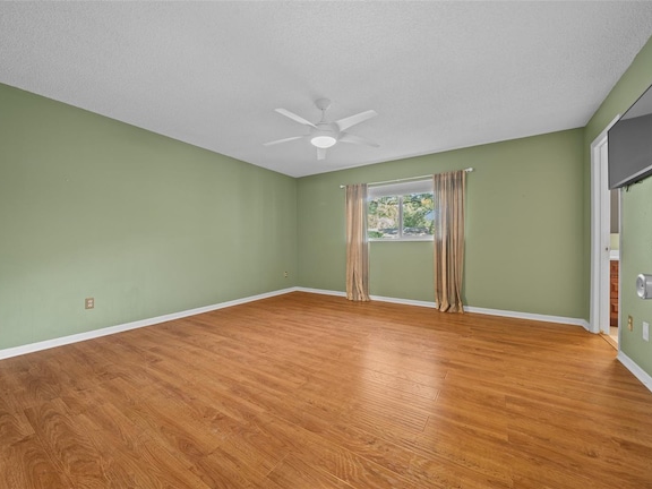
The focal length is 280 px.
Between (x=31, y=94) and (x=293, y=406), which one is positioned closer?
(x=293, y=406)

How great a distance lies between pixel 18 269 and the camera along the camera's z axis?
2615 millimetres

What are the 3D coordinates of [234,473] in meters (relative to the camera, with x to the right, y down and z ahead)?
(-0.41, 1.04, 1.27)

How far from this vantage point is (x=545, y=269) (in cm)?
355

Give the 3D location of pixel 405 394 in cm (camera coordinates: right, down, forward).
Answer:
(54, 101, 187)

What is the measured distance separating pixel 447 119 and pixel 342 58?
1.64 m

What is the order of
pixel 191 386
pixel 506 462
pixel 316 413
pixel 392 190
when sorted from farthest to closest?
pixel 392 190 → pixel 191 386 → pixel 316 413 → pixel 506 462

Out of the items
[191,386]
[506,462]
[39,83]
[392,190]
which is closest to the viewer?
[506,462]

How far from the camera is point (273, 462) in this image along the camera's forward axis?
133 centimetres

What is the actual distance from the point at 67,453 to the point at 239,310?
9.27ft

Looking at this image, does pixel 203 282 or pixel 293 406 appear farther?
pixel 203 282

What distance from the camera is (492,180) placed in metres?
3.86

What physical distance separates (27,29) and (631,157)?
14.1 ft

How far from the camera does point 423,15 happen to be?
1.76m

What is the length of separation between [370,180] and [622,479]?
437 cm

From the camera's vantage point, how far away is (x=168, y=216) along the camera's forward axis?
12.2ft

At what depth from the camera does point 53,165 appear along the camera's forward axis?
282 cm

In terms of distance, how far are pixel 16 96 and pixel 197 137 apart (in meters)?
1.61

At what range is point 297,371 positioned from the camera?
2225 mm

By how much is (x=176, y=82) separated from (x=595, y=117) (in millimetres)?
4261

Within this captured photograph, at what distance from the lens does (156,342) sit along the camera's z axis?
9.51 feet

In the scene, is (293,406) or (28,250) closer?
(293,406)

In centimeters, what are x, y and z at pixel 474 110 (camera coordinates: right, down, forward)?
(160, -143, 296)
